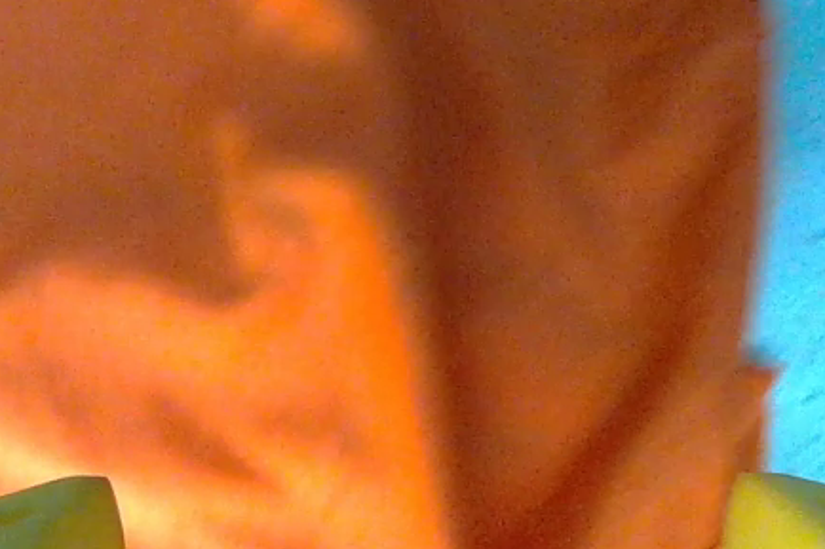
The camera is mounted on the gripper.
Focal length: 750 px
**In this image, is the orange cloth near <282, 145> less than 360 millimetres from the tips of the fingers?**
yes

